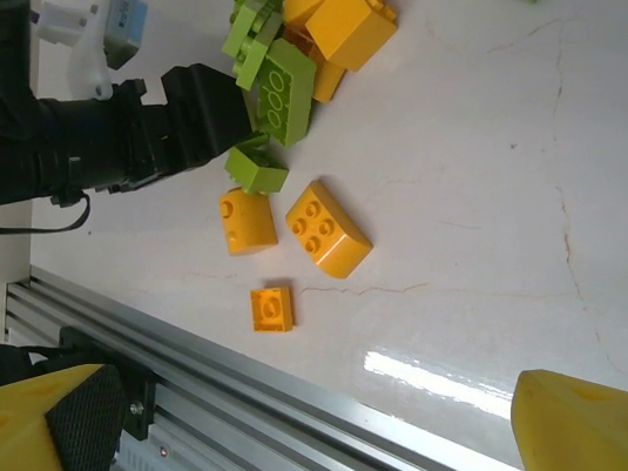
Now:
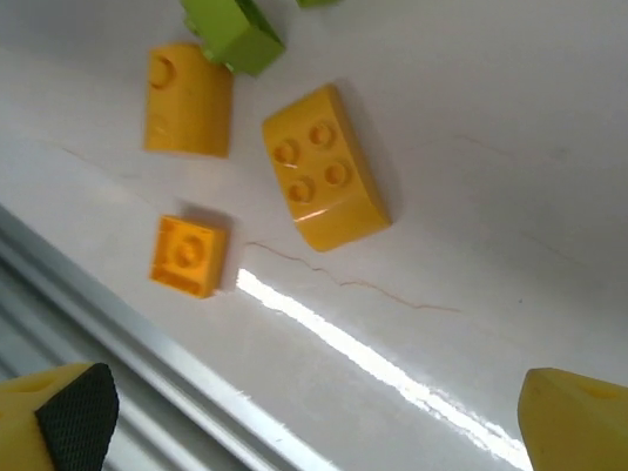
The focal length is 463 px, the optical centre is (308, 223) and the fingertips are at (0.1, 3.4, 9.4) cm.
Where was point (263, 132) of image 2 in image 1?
[286, 220]
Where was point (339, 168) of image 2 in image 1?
[325, 224]
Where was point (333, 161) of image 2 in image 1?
[321, 221]
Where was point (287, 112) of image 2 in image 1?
[295, 204]
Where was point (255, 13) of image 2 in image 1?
[266, 159]
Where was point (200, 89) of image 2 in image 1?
[248, 210]
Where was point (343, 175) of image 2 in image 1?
[328, 227]
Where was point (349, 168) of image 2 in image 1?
[330, 222]
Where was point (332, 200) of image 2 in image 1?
[330, 244]
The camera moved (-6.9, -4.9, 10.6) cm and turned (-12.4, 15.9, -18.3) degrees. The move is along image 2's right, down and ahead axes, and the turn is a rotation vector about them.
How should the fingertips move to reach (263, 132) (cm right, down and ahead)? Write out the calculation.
Same point in image 1: (286, 220)
Lens distortion: small
With the camera's turn undone = (286, 220) rotated by (12.4, -15.9, 18.3) degrees = (170, 87)
Shift in x = 170 - 263 = -93 px
Pixels from centre = 170 - 308 = -138 px
Depth = (focal length * move right - pixels from centre * move ahead) / shift = (463 * (-6.9) - (-138) * 10.6) / (-93) = (-3194.7 - (-1462.8)) / (-93) = -1731.9 / (-93) = 18.6 cm
Right of the camera = (x - centre x) * depth / focal length = (263 - 308) * 18.6 / 463 = -1.8 cm
Down from the camera = (y - centre y) * depth / focal length = (132 - 223) * 18.6 / 463 = -3.7 cm
Offset = (right, down, depth) - fingertips = (-1.8, -3.7, 18.6) - (0.1, 3.4, 9.4) = (-1.9, -7.1, 9.2) cm
Between the fingers? no
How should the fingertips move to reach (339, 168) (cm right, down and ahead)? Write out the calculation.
Same point in image 1: (325, 224)
Lens distortion: small
With the camera's turn undone = (325, 224) rotated by (12.4, -15.9, 18.3) degrees = (210, 106)
Shift in x = 210 - 339 = -129 px
Pixels from centre = 210 - 308 = -98 px
Depth = (focal length * move right - pixels from centre * move ahead) / shift = (463 * (-6.9) - (-98) * 10.6) / (-129) = (-3194.7 - (-1038.8)) / (-129) = -2155.9 / (-129) = 16.7 cm
Right of the camera = (x - centre x) * depth / focal length = (339 - 308) * 16.7 / 463 = 1.1 cm
Down from the camera = (y - centre y) * depth / focal length = (168 - 223) * 16.7 / 463 = -2.0 cm
Offset = (right, down, depth) - fingertips = (1.1, -2.0, 16.7) - (0.1, 3.4, 9.4) = (1.0, -5.4, 7.3) cm
Between the fingers? no
